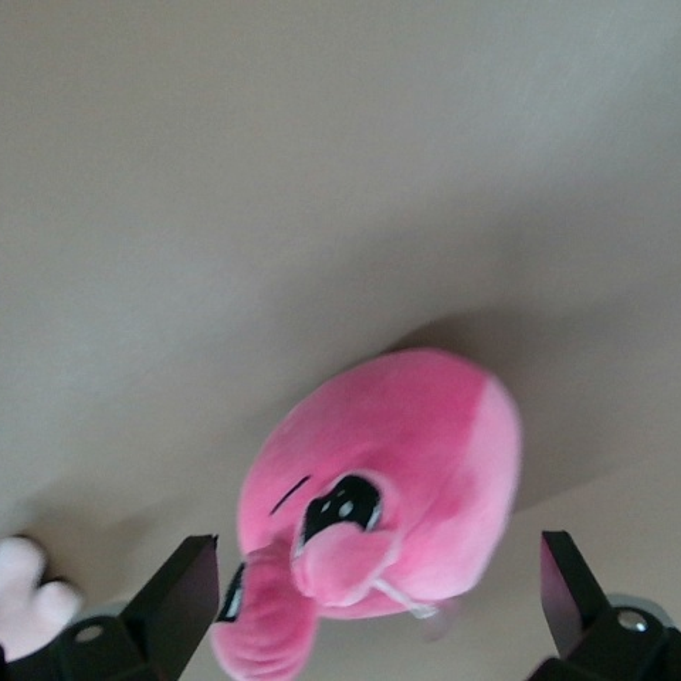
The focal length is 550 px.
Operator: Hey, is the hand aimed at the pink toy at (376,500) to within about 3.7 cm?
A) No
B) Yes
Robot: B)
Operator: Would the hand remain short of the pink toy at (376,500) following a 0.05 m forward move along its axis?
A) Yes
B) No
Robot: A)
